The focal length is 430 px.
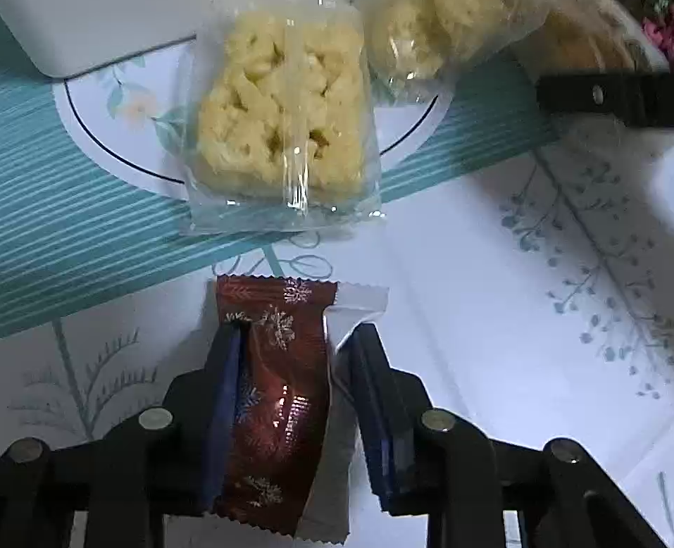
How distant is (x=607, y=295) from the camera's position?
161mm

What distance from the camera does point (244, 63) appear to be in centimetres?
14.1

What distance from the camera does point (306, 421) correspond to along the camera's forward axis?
11.2 centimetres

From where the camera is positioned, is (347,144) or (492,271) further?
(492,271)

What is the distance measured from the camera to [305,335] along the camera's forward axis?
121mm

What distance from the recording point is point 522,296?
156mm

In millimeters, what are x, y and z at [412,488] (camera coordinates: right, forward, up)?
(15, 72, -39)

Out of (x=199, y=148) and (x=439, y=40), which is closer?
(x=199, y=148)

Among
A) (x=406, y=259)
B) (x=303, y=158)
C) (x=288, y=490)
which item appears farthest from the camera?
(x=406, y=259)

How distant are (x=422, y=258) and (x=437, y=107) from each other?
0.238 feet

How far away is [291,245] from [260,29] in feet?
0.28

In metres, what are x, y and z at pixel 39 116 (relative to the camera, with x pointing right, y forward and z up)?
(-0.134, 0.153, 0.069)

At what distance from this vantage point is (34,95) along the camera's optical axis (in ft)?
0.51

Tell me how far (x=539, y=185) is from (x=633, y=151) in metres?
0.08

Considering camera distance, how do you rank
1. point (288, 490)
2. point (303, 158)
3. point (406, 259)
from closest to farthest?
point (288, 490)
point (303, 158)
point (406, 259)

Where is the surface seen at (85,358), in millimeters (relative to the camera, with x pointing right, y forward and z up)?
(-84, 127, -31)

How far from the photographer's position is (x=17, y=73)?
0.521 feet

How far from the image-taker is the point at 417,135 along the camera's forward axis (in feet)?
0.56

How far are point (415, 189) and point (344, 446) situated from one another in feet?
0.32

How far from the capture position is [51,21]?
123 millimetres

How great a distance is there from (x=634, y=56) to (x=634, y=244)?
8.9 centimetres

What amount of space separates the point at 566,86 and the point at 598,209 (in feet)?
0.19

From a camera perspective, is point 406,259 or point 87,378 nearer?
point 87,378
